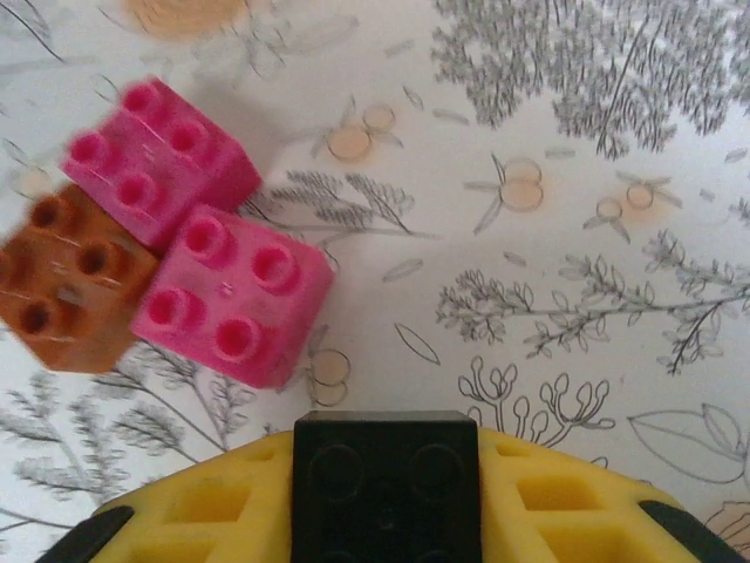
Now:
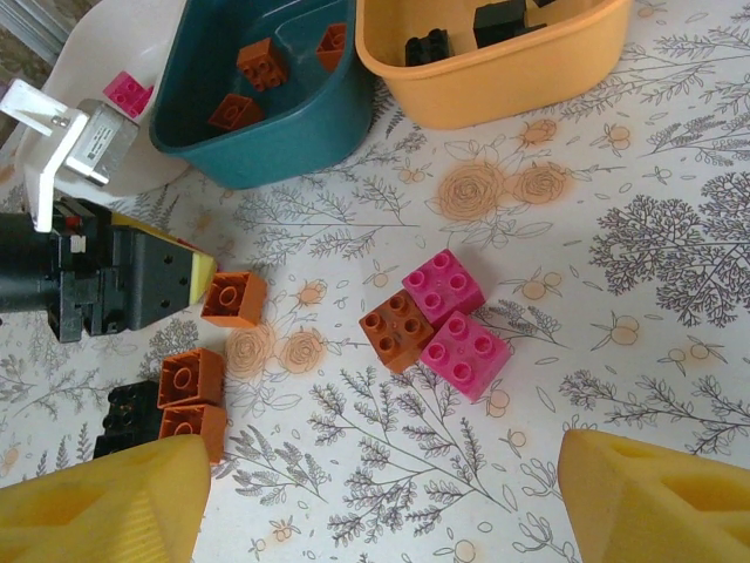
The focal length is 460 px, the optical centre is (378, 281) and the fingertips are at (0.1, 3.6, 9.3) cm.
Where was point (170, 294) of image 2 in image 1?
out of view
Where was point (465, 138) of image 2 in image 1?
out of view
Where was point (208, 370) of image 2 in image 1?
out of view
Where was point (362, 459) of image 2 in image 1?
out of view
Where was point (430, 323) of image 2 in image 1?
[143, 243]
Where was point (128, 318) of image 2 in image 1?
out of view
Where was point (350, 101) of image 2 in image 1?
out of view
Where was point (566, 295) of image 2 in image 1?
[409, 142]
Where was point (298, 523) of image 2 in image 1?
out of view
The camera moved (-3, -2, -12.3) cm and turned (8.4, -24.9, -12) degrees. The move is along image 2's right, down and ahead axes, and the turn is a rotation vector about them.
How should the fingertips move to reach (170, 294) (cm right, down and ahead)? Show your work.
Match in image 1: out of view, so can't triangulate
Estimated depth ≈ 28.0 cm
Right of the camera = (x − centre x) × depth ÷ focal length = (170 − 378) × 28.0 ÷ 460 = -12.7 cm
Down from the camera = (y − centre y) × depth ÷ focal length = (294 − 281) × 28.0 ÷ 460 = 0.8 cm
From the fingertips = (right, down, depth) − fingertips = (-12.7, 0.8, 28.0) − (0.1, 3.6, 9.3) = (-12.8, -2.8, 18.7) cm
Is that point where the fingertips would close? no
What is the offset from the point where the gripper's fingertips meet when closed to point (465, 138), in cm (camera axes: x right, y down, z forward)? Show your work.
Match in image 1: out of view, so can't triangulate
Estimated depth ≈ 30.2 cm
Right of the camera = (x − centre x) × depth ÷ focal length = (465 − 378) × 30.2 ÷ 460 = 5.7 cm
Down from the camera = (y − centre y) × depth ÷ focal length = (138 − 281) × 30.2 ÷ 460 = -9.4 cm
From the fingertips = (right, down, depth) − fingertips = (5.7, -9.4, 30.2) − (0.1, 3.6, 9.3) = (5.6, -13.0, 20.9) cm
Is that point where the fingertips would close? no
